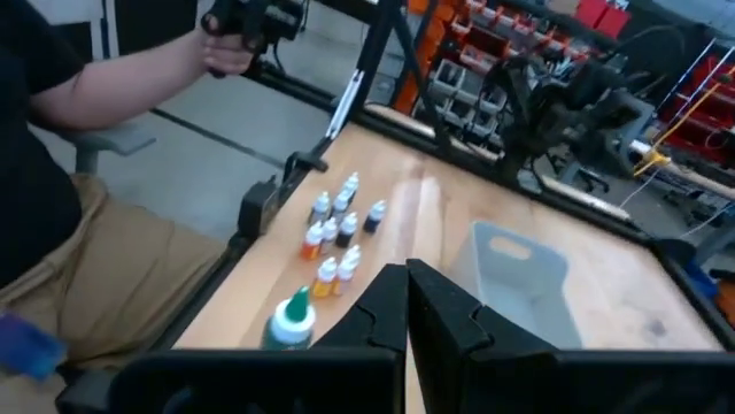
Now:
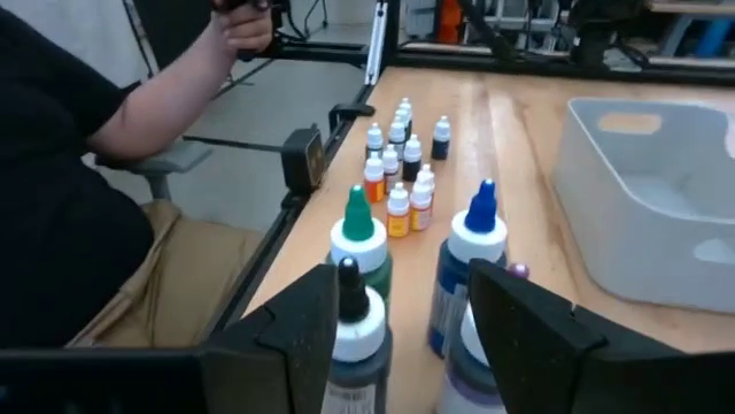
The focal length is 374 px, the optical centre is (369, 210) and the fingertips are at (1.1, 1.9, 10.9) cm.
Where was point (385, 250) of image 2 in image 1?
[311, 328]
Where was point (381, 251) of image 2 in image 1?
[309, 330]
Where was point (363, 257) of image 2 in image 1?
[296, 334]
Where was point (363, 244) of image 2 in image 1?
[297, 326]
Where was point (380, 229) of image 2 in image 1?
[311, 312]
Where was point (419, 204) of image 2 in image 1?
[343, 277]
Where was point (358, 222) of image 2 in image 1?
[299, 310]
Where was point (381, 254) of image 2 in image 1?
[308, 332]
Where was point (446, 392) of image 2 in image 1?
out of view
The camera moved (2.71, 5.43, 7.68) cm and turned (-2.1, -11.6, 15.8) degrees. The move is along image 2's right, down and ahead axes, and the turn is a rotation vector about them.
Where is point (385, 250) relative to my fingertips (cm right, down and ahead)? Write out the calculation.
Same point in image 1: (311, 328)
Lens distortion: small
With the camera's turn undone = (311, 328) rotated by (2.1, 11.6, -15.8) degrees = (418, 314)
Parallax in y = 314 - 250 = 64 px
Pixels from centre = 314 - 210 = 104 px
Depth = (focal length * move down - pixels from centre * move ahead) / parallax = (374 * 5.43 - 104 * 7.68) / 64 = (2030.82 - 798.72) / 64 = 1232.1 / 64 = 19.3 cm
Right of the camera = (x - centre x) * depth / focal length = (385 - 369) * 19.3 / 374 = 0.8 cm
Down from the camera = (y - centre y) * depth / focal length = (250 - 210) * 19.3 / 374 = 2.1 cm
Offset = (right, down, depth) - fingertips = (0.8, 2.1, 19.3) - (1.1, 1.9, 10.9) = (-0.3, 0.2, 8.4) cm
Between the fingers? no
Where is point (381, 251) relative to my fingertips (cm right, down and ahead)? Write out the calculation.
Same point in image 1: (309, 330)
Lens distortion: small
With the camera's turn undone = (309, 330) rotated by (2.1, 11.6, -15.8) degrees = (417, 316)
Parallax in y = 316 - 251 = 65 px
Pixels from centre = 316 - 210 = 106 px
Depth = (focal length * move down - pixels from centre * move ahead) / parallax = (374 * 5.43 - 106 * 7.68) / 65 = (2030.82 - 814.08) / 65 = 1216.74 / 65 = 18.7 cm
Right of the camera = (x - centre x) * depth / focal length = (381 - 369) * 18.7 / 374 = 0.6 cm
Down from the camera = (y - centre y) * depth / focal length = (251 - 210) * 18.7 / 374 = 2.0 cm
Offset = (right, down, depth) - fingertips = (0.6, 2.0, 18.7) - (1.1, 1.9, 10.9) = (-0.5, 0.1, 7.8) cm
Between the fingers? no
